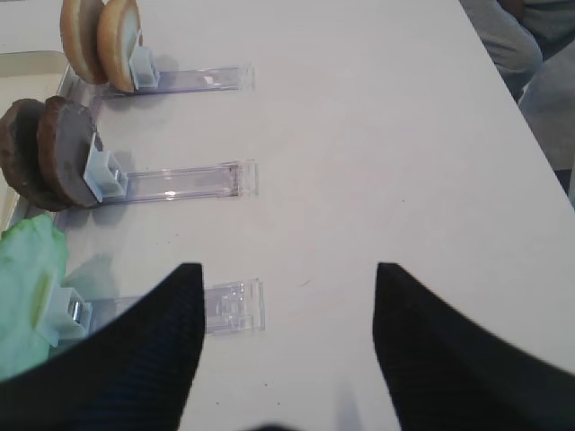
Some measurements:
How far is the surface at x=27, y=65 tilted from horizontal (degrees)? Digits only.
56

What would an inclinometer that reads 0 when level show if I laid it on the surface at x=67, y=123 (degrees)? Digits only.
89

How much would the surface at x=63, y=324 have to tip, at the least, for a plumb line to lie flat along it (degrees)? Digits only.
5

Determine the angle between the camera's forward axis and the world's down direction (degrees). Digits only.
35

